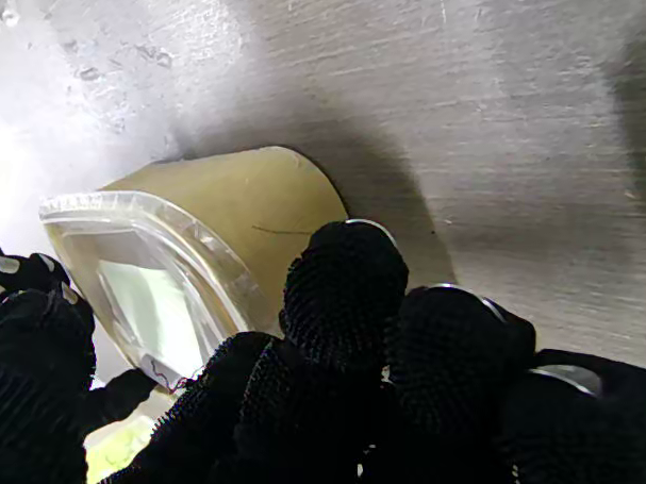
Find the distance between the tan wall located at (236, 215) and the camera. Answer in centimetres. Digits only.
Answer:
17.1
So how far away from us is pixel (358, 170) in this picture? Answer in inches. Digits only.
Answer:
7.3
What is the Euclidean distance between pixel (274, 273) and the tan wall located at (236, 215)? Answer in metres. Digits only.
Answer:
0.020
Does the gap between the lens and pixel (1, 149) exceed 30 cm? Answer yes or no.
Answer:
Yes.
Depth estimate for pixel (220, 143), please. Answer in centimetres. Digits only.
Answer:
22.8
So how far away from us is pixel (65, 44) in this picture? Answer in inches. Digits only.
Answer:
10.7
